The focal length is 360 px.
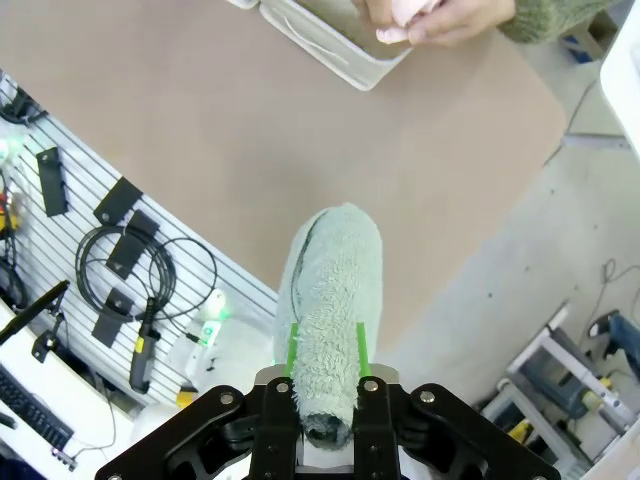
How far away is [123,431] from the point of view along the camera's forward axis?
28.83 inches

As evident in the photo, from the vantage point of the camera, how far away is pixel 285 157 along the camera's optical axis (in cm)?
53.3

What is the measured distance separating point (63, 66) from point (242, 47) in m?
0.327

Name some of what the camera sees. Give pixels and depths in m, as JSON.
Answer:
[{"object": "pale grey-blue towel", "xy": [333, 291], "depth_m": 0.144}]

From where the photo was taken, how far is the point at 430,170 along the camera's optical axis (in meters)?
0.554

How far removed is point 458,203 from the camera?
0.571 meters

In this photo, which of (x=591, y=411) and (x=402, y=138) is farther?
(x=591, y=411)

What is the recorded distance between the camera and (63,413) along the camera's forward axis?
71.1cm

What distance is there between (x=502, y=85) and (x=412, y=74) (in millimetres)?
166

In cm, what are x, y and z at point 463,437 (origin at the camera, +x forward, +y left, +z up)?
(8.2, -3.7, -5.0)

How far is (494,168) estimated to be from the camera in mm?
559

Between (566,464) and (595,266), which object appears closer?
(566,464)

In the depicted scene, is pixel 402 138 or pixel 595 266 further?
pixel 595 266

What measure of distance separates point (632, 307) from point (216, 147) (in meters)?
2.669

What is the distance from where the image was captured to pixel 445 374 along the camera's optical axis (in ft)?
5.668

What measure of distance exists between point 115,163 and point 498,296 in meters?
1.689

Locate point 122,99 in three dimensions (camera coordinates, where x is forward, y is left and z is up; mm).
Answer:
(486, 317, 237)

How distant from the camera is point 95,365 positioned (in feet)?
2.465
